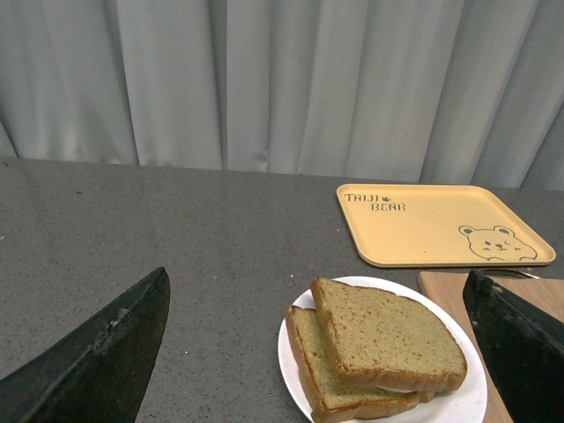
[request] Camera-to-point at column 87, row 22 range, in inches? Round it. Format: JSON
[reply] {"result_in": 23}
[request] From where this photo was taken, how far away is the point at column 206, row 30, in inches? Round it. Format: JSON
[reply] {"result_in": 23}
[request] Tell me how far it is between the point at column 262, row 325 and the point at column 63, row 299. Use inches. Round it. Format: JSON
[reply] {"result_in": 10}
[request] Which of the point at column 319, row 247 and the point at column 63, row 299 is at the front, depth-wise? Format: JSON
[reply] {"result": "point at column 63, row 299"}
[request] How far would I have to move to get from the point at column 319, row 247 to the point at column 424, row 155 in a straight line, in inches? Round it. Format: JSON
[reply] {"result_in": 13}
